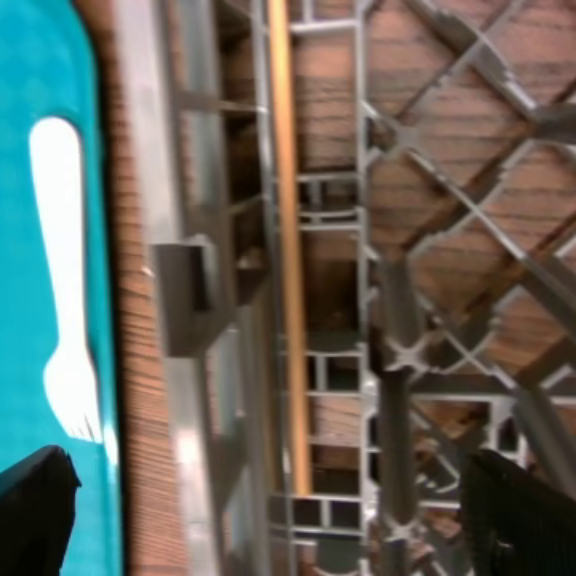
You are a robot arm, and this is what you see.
Compute the lateral displacement of the white plastic fork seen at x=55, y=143 from the center of the fingertips. Answer in millimetres.
90 mm to the left
How far is the white plastic fork in front of your fingers, counting only the direction they point? Answer in millimetres.
around 151 mm
What vertical correction in the tool frame aligns the tool tip with the white plastic fork? Answer in millimetres.
35 mm up
